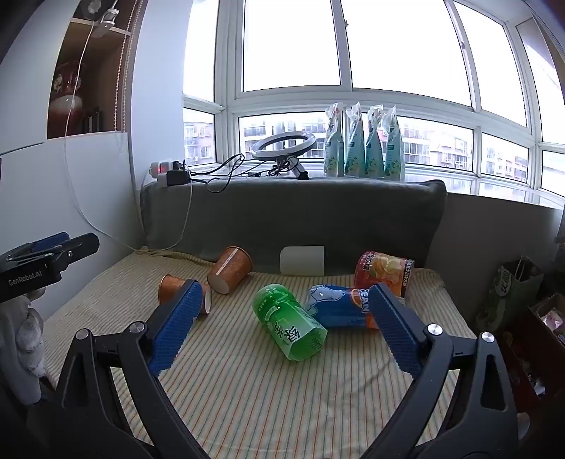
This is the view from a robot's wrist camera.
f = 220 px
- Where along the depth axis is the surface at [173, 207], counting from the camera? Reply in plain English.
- The surface at [173, 207] lies at roughly 562 mm from the camera.
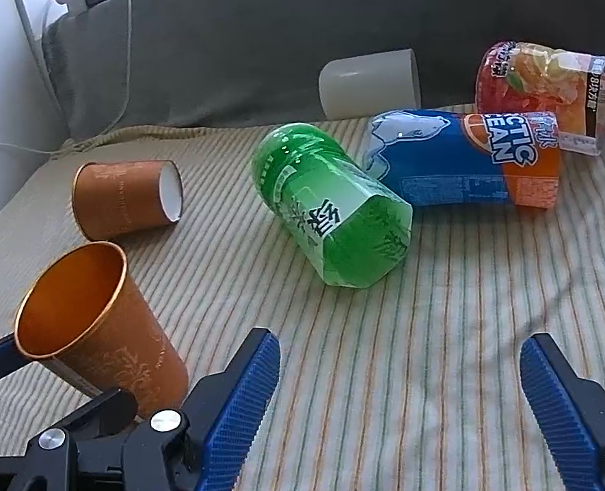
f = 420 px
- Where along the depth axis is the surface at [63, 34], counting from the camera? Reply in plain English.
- The surface at [63, 34] lies at roughly 517 mm from the camera.
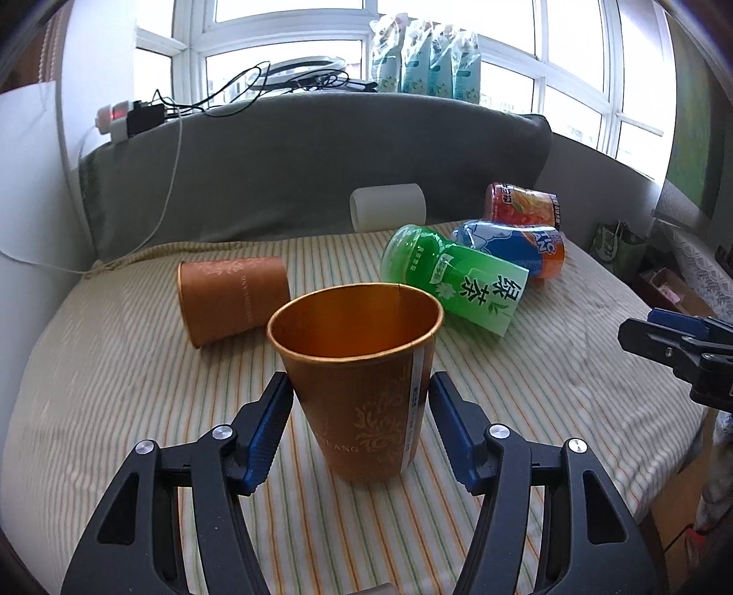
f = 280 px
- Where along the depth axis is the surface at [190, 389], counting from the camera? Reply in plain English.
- The surface at [190, 389] lies at roughly 180 mm from the camera.
